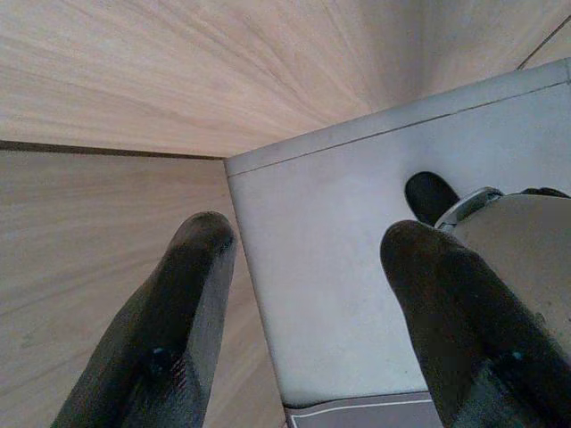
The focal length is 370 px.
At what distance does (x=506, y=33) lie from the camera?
1.161ft

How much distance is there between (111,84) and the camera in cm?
25.4

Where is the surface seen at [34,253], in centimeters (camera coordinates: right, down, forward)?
(-23.4, 3.7, 33.2)

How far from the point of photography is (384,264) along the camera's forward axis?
107 millimetres

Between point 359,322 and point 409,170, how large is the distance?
11.76 inches

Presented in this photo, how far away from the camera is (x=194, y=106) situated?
1.132 feet

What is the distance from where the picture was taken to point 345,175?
66.0 centimetres

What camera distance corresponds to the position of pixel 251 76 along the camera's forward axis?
303 mm

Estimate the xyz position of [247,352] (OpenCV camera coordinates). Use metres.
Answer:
(-0.076, 0.257, 0.670)

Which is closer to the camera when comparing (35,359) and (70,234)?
(35,359)

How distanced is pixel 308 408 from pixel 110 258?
0.548 metres

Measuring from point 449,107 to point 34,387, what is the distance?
25.33 inches

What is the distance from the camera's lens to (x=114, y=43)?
204 mm

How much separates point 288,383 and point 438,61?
656 millimetres

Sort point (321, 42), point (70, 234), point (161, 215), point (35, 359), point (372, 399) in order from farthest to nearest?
point (372, 399) → point (161, 215) → point (70, 234) → point (35, 359) → point (321, 42)

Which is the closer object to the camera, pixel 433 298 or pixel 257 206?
pixel 433 298

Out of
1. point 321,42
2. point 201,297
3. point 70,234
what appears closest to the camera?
point 201,297

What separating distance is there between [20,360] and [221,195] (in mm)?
430

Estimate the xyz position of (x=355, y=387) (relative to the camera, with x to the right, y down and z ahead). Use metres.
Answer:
(0.132, 0.343, 0.712)

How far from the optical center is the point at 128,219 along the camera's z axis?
44.3cm

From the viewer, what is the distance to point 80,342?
14.03 inches

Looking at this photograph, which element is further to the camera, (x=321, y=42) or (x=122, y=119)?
(x=122, y=119)

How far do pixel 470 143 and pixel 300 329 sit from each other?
1.531 ft
